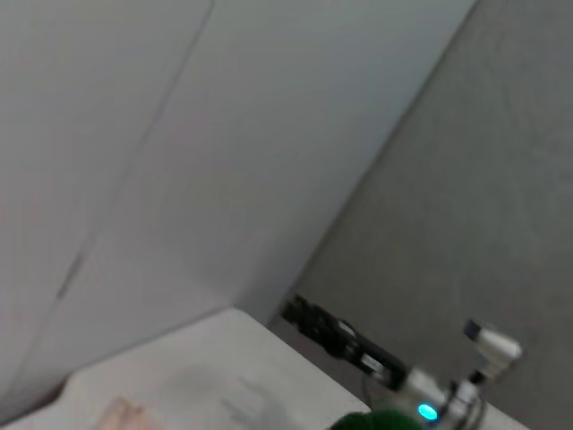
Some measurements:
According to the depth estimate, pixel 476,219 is 1065 millimetres from the camera.
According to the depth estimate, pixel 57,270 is 436 millimetres from the camera.
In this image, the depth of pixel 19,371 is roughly 479 millimetres.
